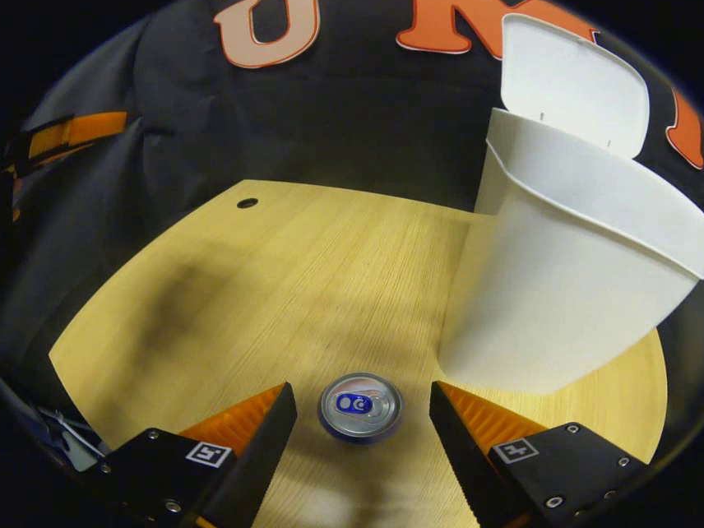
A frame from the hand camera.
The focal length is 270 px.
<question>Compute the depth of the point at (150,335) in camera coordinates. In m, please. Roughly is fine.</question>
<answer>I'd estimate 0.30 m.</answer>
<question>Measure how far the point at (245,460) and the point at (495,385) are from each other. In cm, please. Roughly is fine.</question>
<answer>It comes to 27 cm.</answer>
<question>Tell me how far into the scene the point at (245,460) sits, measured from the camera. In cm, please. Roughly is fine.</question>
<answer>It's 6 cm away.</answer>
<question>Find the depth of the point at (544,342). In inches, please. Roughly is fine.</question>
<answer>That's 6 in.</answer>
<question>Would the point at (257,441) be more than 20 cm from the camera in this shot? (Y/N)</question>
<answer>N</answer>
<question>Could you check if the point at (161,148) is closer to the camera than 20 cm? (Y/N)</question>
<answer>N</answer>
